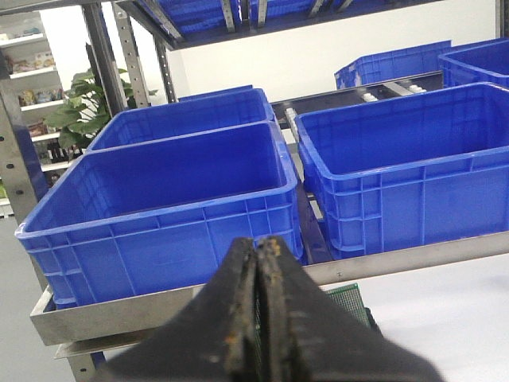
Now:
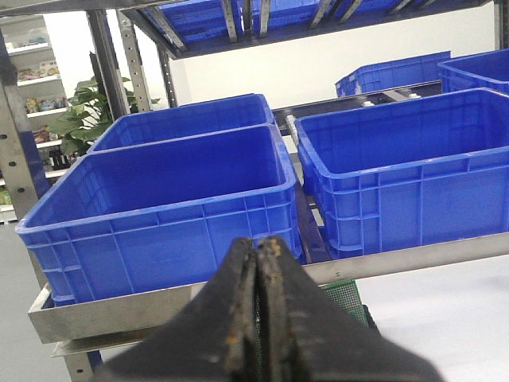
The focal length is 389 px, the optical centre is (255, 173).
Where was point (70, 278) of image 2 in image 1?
[71, 282]
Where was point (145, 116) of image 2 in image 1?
[144, 112]
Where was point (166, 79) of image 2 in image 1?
[164, 70]
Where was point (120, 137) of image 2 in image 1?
[118, 134]
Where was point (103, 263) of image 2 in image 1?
[104, 266]
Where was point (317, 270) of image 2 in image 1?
[318, 271]
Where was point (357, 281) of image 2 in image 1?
[359, 282]
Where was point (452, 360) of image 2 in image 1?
[454, 364]
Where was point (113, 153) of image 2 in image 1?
[112, 153]
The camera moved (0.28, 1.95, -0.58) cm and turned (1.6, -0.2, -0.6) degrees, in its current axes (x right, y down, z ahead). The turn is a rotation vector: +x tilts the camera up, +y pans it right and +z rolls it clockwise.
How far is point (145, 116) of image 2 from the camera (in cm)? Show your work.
In image 1: (144, 112)
Lens distortion: small
Corrected for the turn = (144, 112) rotated by (-1.6, 0.2, 0.6) degrees = (146, 122)
Shift in y = 122 − 116 = 6 px, too small to triangulate
Depth ≈ 117.2 cm
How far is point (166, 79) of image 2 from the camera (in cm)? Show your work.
In image 1: (164, 70)
Lens distortion: small
Corrected for the turn = (164, 70) rotated by (-1.6, 0.2, 0.6) degrees = (167, 81)
Shift in y = 81 − 79 = 2 px, too small to triangulate
Depth ≈ 234.4 cm
